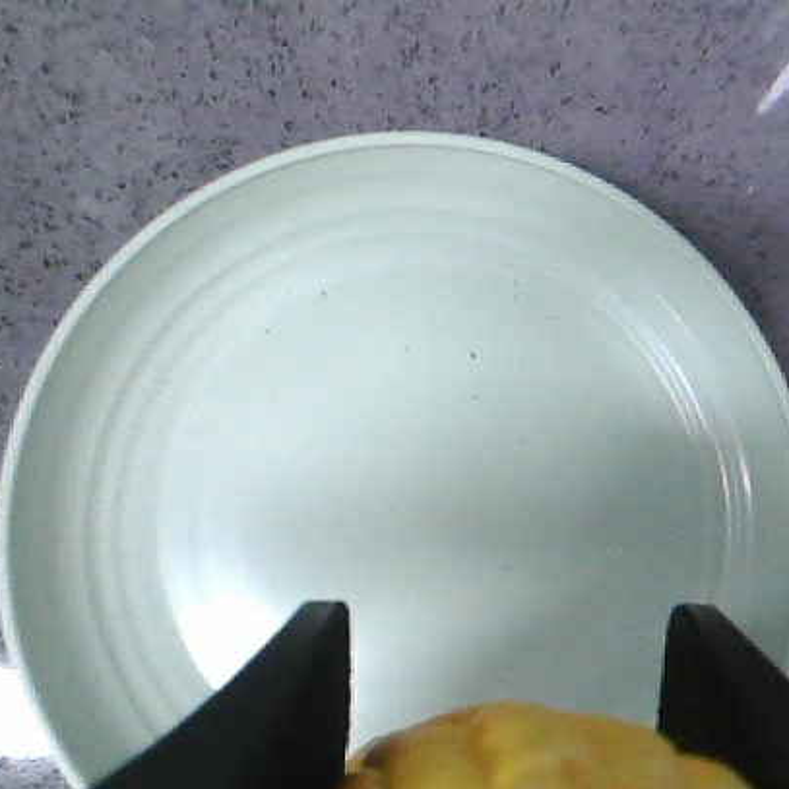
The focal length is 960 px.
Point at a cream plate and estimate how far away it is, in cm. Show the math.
Position in the image: (411, 377)
Opposite edges: (1, 487), (787, 395)
Size in pixels = √((787 - 1)² + (487 - 395)²) = 791 px
Physical size ≈ 19.5 cm
Depth = focal length × physical size / size in pixels = 960 × 19.5 / 791 = 23.7 cm
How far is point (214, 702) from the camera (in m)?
0.09
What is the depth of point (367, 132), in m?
0.27
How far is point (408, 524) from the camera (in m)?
0.26
